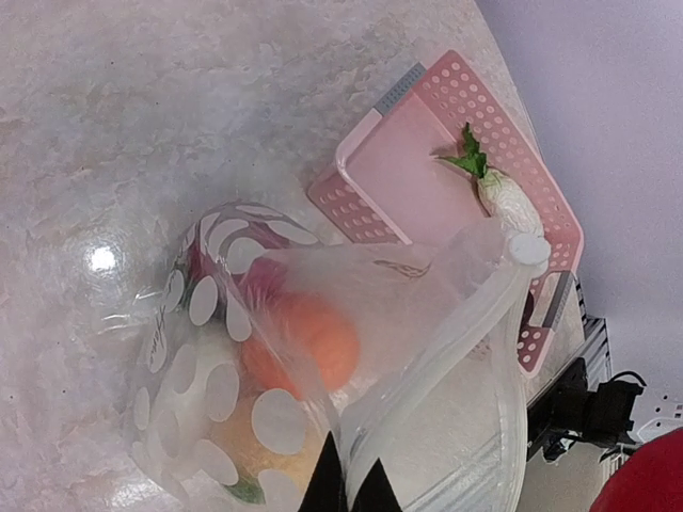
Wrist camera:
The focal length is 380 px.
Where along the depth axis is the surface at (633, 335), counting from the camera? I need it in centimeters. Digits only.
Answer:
54.1
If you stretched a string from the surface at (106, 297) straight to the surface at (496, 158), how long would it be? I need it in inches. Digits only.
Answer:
16.5
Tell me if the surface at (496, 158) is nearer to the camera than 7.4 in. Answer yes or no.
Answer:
No
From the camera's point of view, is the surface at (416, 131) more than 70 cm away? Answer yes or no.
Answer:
No
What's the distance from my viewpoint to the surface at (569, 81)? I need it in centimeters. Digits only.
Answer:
48.9
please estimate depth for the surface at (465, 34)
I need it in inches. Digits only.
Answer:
18.5
